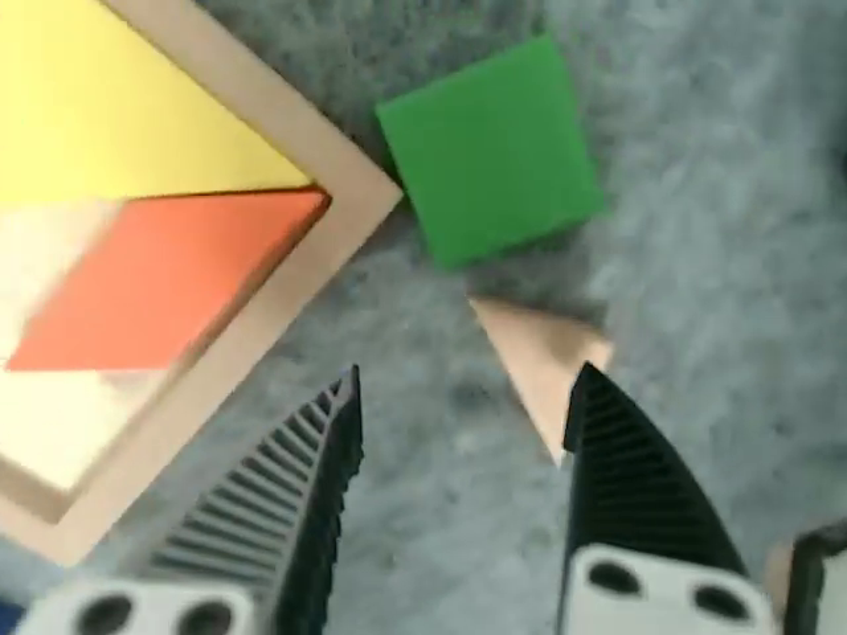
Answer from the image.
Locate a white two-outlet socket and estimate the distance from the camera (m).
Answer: I can't tell, because I don't see any white two-outlet socket.
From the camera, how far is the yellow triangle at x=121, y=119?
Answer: 0.108 m.
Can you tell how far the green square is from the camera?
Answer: 0.113 m.
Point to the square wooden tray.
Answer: x=359, y=199
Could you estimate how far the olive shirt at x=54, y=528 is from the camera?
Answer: No olive shirt in view, so I can't say.
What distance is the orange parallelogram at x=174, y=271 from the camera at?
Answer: 0.118 m.
